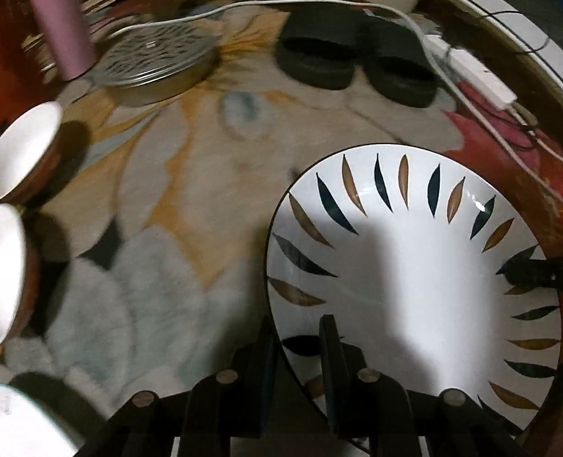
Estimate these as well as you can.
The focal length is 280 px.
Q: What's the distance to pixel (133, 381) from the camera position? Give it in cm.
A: roughly 14.6 cm
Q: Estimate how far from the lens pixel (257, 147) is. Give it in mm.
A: roughly 229 mm
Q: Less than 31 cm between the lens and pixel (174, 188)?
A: yes
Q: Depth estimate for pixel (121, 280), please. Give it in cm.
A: roughly 17.4 cm
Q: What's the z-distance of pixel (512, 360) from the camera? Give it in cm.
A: roughly 12.5 cm
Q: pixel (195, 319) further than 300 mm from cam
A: no
